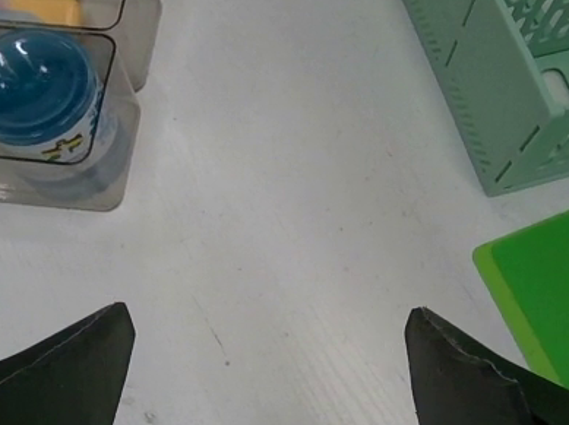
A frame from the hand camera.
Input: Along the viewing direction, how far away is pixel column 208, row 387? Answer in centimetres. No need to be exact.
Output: 29
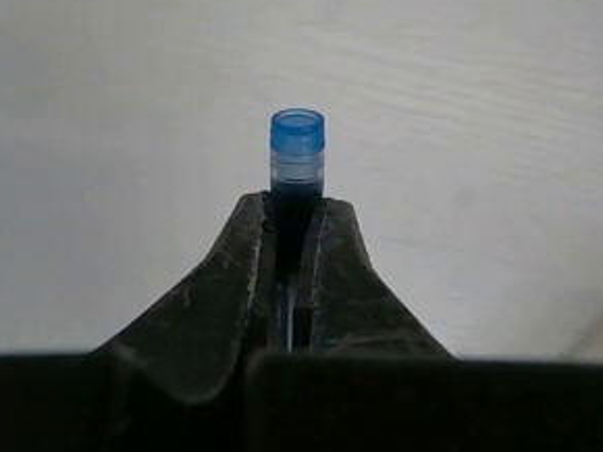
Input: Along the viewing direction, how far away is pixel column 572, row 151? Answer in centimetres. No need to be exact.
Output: 30
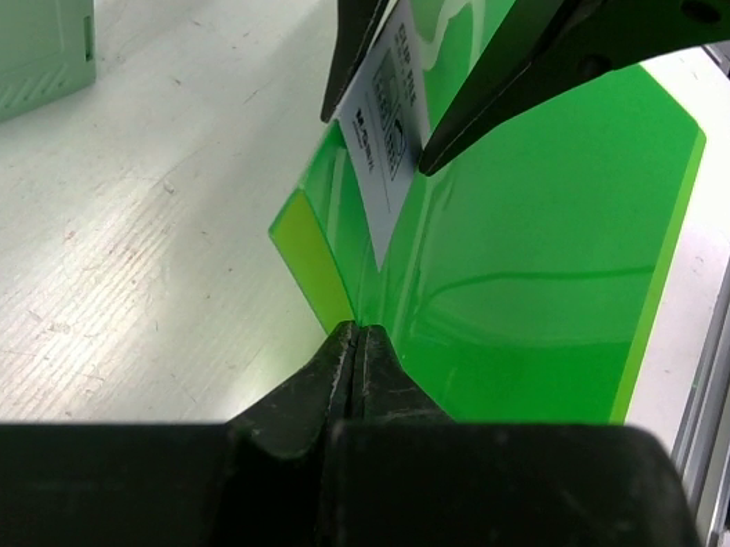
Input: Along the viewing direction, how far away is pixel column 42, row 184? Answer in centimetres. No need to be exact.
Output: 20
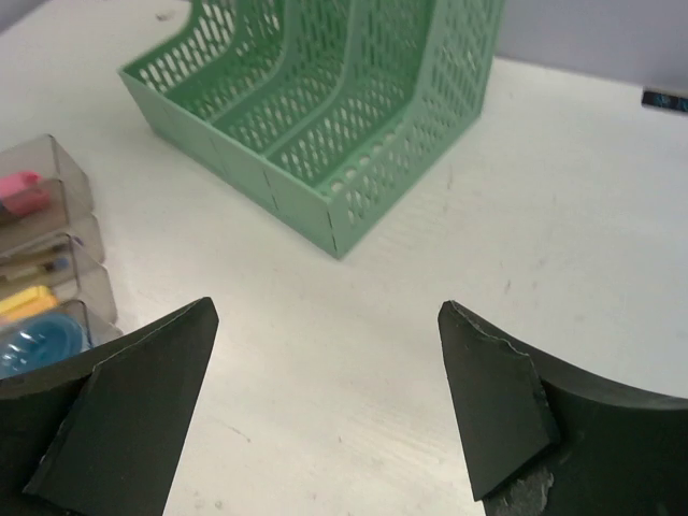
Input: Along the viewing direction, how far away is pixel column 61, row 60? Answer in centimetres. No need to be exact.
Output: 66
